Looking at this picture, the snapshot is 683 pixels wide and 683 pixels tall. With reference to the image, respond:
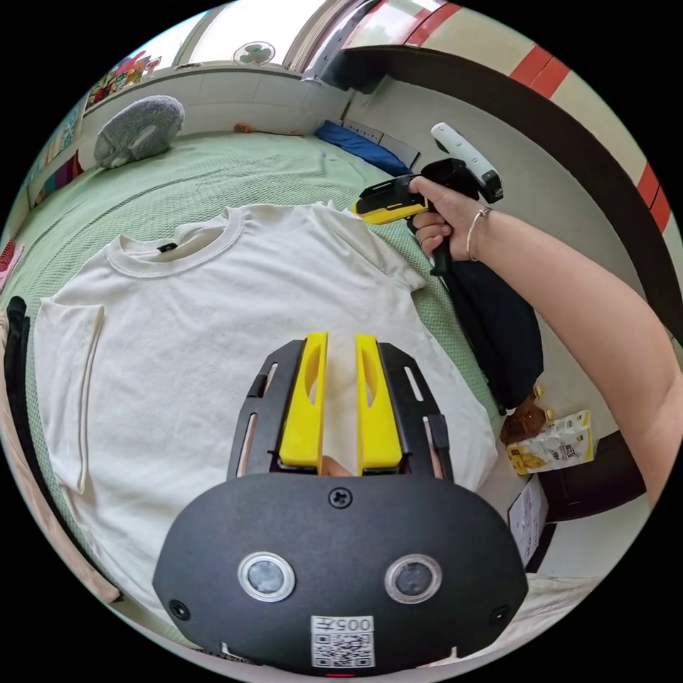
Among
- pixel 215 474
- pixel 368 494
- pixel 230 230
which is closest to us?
pixel 368 494

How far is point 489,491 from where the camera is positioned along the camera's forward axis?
0.786m

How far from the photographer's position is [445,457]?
0.205 ft

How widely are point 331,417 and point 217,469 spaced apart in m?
0.112

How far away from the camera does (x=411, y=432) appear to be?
0.071m

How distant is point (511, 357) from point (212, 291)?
46.1 centimetres

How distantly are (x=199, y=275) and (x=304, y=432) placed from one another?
0.729 feet

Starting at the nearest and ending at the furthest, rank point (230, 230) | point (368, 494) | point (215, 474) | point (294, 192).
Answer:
point (368, 494) < point (215, 474) < point (230, 230) < point (294, 192)

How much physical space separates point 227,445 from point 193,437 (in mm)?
31

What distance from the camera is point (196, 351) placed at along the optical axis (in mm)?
156

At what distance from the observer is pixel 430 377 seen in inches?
9.37

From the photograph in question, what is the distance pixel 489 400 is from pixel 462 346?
0.344 feet

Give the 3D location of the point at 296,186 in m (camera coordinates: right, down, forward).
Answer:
(-0.112, -0.361, 0.364)

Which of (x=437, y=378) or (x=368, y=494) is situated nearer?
(x=368, y=494)

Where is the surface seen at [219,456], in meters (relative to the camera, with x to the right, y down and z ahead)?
(-0.104, 0.092, 0.130)

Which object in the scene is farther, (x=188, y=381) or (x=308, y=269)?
(x=308, y=269)

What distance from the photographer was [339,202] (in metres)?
0.379

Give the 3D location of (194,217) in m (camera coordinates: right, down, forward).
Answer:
(-0.239, -0.202, 0.222)

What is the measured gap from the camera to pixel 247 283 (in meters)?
0.205

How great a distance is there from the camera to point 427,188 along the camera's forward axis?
0.186 m

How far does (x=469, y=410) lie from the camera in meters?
0.236

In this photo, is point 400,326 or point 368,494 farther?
point 400,326

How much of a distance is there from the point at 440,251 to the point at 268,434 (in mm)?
274
